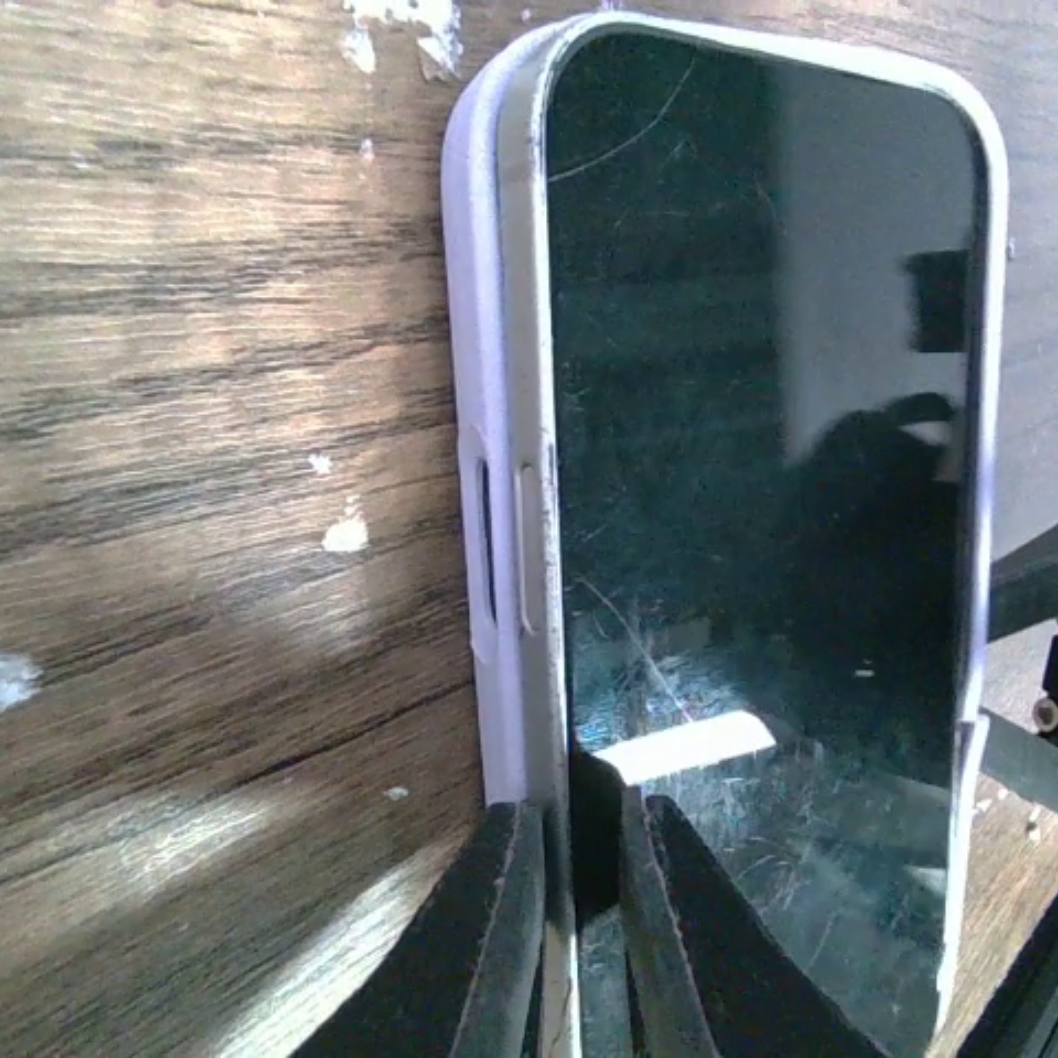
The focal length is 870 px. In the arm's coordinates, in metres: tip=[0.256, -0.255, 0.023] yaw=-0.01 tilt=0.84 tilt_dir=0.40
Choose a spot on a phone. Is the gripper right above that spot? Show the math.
Phone: at (726, 241)
Going straight down, the gripper lands at: (580, 851)
Offset right in the picture: about 0.017 m
Offset up in the picture: about 0.067 m
Picture right, in the arm's axes = (cos(yaw), sin(yaw)) = (cos(-0.01), sin(-0.01)) = (1.000, -0.010)
Picture up, in the arm's axes = (-sin(yaw), cos(yaw)) = (0.010, 1.000)
Move = offset right * picture right + offset up * picture up = 0.017 * (1.000, -0.010) + 0.067 * (0.010, 1.000) = (0.018, 0.067) m
Target = tip + move = (0.256, -0.255) + (0.018, 0.067) = (0.274, -0.188) m
Distance to move = sqrt(0.018^2 + 0.067^2) = 0.069 m
Lined up (within 0.02 m)? 0.069 >= 0.02, so no
